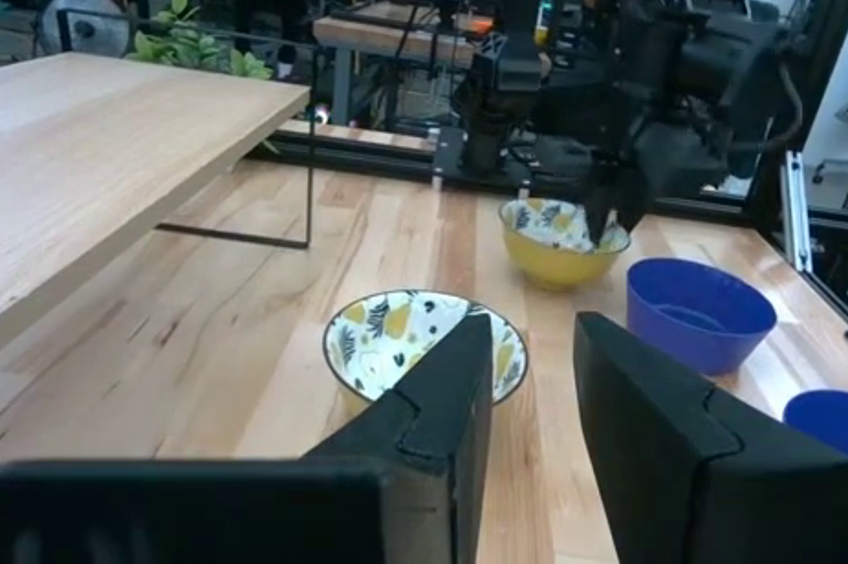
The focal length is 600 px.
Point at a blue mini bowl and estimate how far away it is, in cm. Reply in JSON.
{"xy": [693, 292], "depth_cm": 53.9}
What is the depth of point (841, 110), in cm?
377.4
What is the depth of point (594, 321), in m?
0.10
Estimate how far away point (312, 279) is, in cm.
51.3
